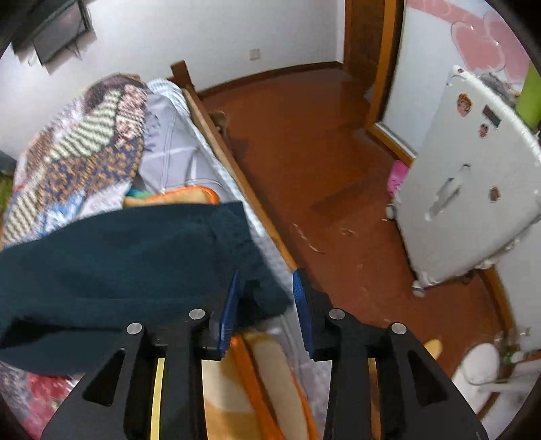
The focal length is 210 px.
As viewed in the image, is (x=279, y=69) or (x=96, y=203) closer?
(x=96, y=203)

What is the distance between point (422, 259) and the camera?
498mm

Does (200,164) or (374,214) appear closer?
(200,164)

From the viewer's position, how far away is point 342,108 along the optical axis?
1096 mm

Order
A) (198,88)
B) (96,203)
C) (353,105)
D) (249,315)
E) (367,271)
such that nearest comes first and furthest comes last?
(249,315) < (96,203) < (367,271) < (353,105) < (198,88)

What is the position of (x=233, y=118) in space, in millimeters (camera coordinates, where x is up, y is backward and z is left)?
(623, -1112, 184)

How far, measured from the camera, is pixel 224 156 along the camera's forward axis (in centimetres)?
42.3

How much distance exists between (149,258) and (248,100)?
1.349 meters

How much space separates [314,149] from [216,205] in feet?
2.733

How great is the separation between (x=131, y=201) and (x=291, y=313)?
220mm

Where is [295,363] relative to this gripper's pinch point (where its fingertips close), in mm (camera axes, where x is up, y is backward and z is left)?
(-100, -42, -30)

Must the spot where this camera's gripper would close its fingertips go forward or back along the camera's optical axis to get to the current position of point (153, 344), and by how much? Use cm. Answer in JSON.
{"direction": "back", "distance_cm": 6.9}

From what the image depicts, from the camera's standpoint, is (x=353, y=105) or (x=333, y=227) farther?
(x=353, y=105)

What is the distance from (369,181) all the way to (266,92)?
3.161 feet

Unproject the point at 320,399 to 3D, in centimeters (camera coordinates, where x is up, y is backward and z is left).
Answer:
(-18.9, -16.1, -6.1)

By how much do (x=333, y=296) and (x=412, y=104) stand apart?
2.736 feet

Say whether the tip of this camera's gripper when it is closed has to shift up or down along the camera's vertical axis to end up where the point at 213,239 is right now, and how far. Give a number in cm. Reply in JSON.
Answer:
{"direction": "up", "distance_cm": 2.3}

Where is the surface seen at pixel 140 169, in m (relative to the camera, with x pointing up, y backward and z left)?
(0.083, -0.270, 0.188)

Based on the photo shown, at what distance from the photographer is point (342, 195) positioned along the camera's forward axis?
0.783 m

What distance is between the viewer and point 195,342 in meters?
0.063

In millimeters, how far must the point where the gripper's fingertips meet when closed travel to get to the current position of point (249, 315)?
55

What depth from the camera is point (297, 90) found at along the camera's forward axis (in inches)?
48.94

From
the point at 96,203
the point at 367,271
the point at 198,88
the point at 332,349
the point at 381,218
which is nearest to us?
the point at 332,349

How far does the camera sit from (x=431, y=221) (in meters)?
0.437

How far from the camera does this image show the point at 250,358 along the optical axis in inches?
5.02

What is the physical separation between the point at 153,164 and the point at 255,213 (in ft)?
0.596

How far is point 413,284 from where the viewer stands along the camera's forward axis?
1.862 feet
